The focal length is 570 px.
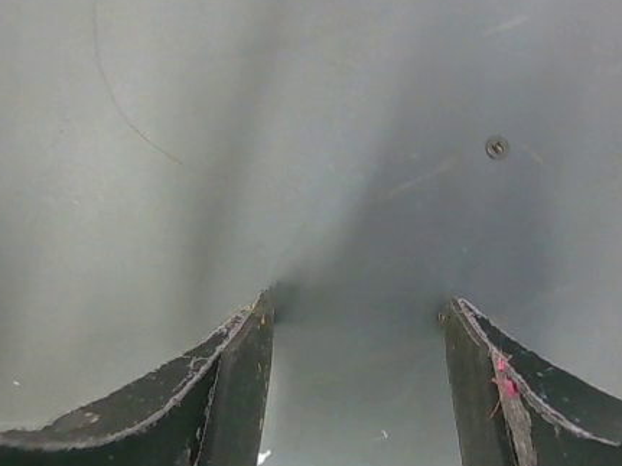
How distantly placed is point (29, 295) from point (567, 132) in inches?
5.99

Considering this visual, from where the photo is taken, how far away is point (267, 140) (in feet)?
0.49

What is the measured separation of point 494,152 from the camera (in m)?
0.14

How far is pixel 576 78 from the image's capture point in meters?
0.14

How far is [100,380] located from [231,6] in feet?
0.35

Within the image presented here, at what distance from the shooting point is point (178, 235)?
15.6cm

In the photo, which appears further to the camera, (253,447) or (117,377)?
(117,377)

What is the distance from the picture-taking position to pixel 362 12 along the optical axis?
0.14 meters

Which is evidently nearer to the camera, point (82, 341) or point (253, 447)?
point (253, 447)

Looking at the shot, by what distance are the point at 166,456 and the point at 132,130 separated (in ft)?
0.34

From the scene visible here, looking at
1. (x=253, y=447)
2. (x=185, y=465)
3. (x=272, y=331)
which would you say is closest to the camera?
(x=185, y=465)

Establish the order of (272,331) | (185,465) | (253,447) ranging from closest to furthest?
(185,465) < (253,447) < (272,331)

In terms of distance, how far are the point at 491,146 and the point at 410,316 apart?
0.165ft

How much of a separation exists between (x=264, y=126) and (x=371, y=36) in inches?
1.42

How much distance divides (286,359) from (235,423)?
2.05 inches

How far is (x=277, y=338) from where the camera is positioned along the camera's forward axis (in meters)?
0.16

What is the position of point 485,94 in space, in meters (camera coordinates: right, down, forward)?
(0.045, -0.036, 0.143)

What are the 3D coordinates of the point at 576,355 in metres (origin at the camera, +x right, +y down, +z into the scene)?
(0.073, 0.034, 0.148)

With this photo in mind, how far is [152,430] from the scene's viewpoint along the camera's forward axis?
0.07m

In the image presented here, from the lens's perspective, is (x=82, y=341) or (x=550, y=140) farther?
(x=82, y=341)

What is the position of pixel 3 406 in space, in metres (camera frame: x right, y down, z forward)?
(-0.087, 0.049, 0.168)

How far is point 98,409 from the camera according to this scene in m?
0.08

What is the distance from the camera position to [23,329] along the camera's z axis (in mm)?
164
